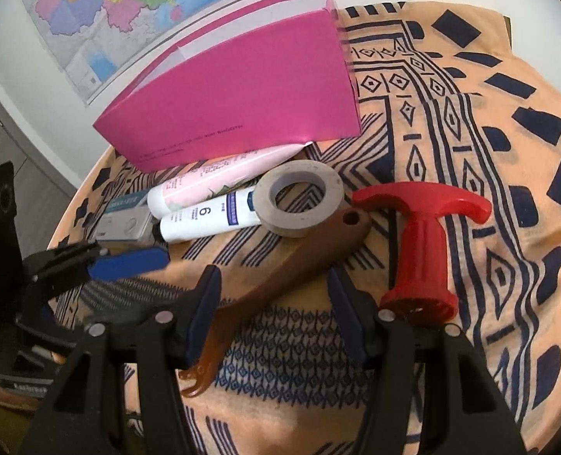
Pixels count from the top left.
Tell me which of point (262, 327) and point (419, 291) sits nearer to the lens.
point (419, 291)

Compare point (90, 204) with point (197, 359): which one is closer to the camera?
point (197, 359)

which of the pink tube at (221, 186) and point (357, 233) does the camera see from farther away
the pink tube at (221, 186)

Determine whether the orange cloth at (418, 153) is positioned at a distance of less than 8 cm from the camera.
no

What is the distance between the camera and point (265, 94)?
15.4 cm

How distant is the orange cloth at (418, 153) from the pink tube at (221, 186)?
14.5 cm

